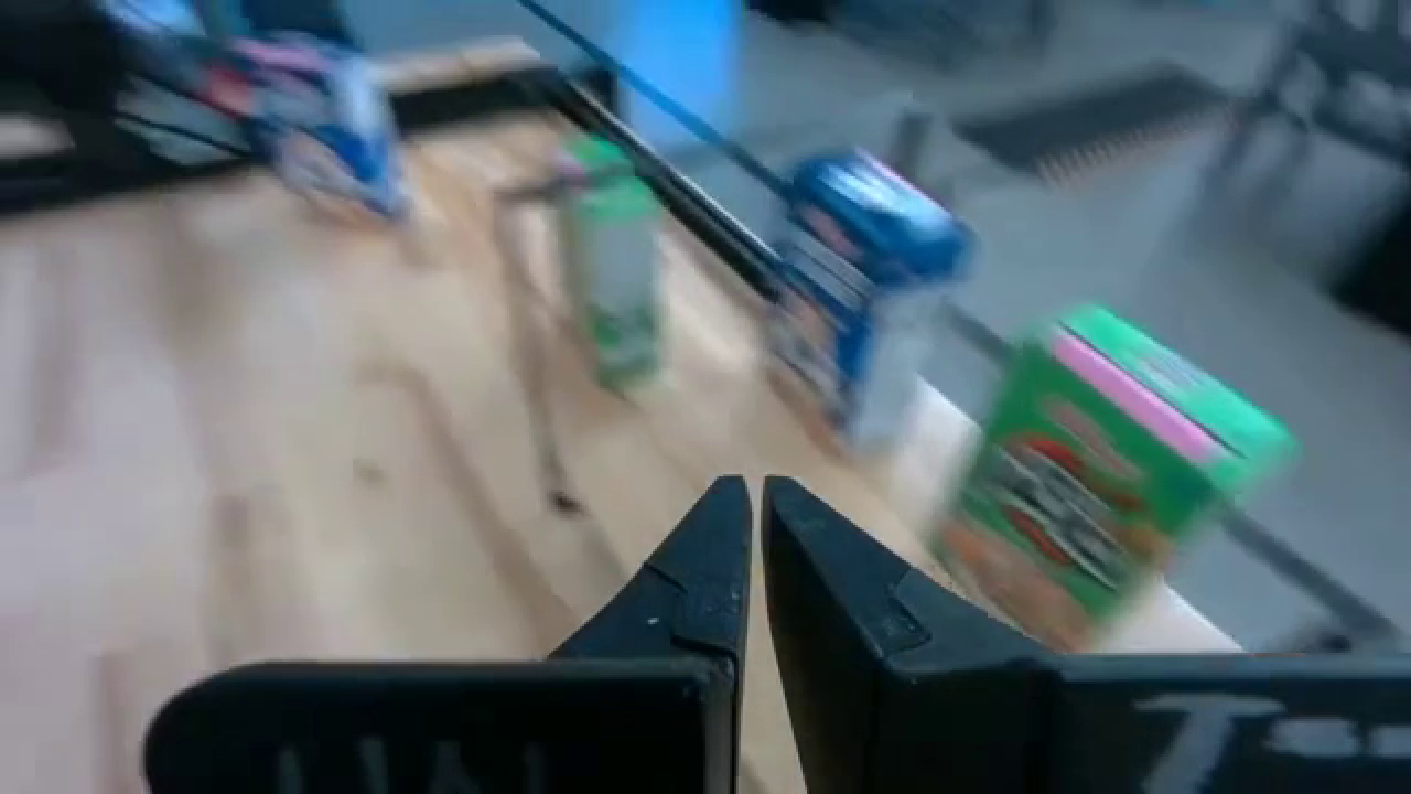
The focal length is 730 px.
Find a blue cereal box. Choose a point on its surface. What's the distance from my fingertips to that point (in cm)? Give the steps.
Where the fingertips would meet: pixel (767, 517), depth ≈ 10.9 cm
Blue cereal box: pixel (874, 243), depth ≈ 27.2 cm
Ahead = object depth − fingertip depth = 27.2 − 10.9 = 16.3 cm
Right of the fingertips ≈ 5.6 cm
Down from the fingertips ≈ -7.5 cm
Distance = √(ahead² + right² + down²) = √(16.3² + 5.6² + (-7.5)²) = 18.8 cm
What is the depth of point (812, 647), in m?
0.08
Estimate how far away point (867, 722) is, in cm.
6.1
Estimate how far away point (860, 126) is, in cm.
271.8
